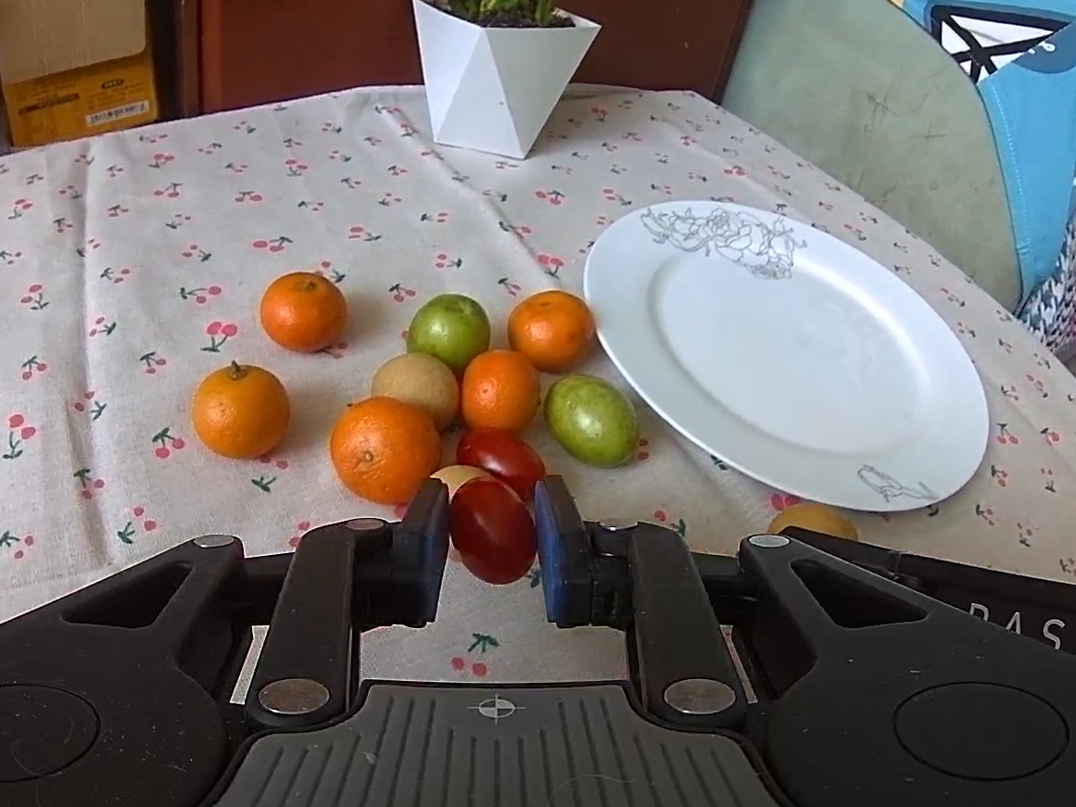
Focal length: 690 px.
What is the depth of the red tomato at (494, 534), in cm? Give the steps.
Physical size ≈ 2.3 cm
Endpoints: (465, 484), (520, 577)
Apparent size = √((520 - 465)² + (577 - 484)²) = 108 px
Depth = focal length · physical size / apparent size = 690 · 2.3 / 108 = 14.7 cm
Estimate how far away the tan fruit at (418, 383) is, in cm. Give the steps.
Physical size ≈ 2.8 cm
Endpoints: (382, 366), (459, 404)
Apparent size = √((459 - 382)² + (404 - 366)²) = 86 px
Depth = focal length · physical size / apparent size = 690 · 2.8 / 86 = 22.5 cm
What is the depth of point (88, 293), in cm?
24.8
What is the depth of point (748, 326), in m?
0.298
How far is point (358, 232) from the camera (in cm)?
31.4
